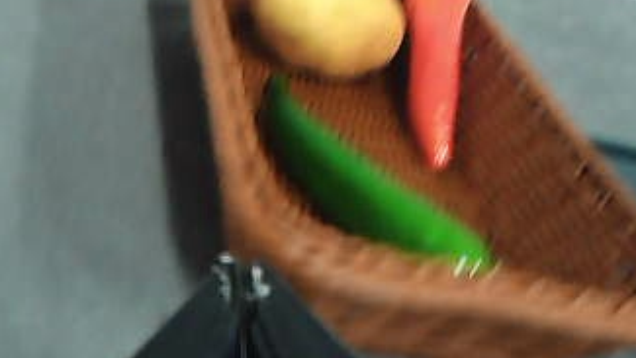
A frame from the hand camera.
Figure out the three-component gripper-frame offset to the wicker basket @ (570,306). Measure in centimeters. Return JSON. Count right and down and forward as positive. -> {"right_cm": 10.8, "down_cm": 9.2, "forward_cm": 13.9}
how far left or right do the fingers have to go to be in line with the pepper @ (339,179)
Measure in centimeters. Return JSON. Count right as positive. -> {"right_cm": 4.0}
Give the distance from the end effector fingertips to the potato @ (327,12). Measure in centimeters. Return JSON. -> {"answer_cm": 32.5}
